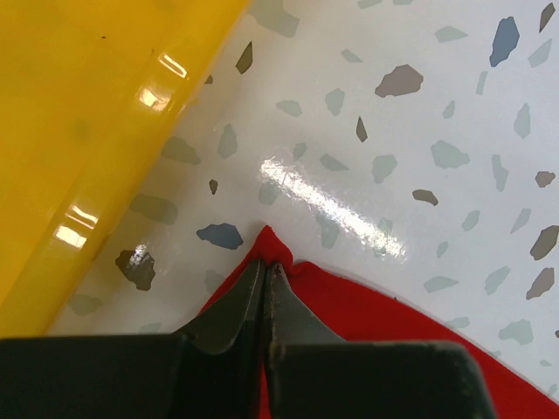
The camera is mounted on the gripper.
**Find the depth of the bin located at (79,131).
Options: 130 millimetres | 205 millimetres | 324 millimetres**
130 millimetres

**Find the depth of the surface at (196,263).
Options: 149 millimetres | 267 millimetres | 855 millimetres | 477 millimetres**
149 millimetres

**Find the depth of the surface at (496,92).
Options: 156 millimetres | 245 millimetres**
156 millimetres

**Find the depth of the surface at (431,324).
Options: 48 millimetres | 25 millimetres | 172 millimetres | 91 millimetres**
172 millimetres

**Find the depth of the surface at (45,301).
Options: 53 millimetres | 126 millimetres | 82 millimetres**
82 millimetres

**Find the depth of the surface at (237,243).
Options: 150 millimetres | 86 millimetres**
150 millimetres

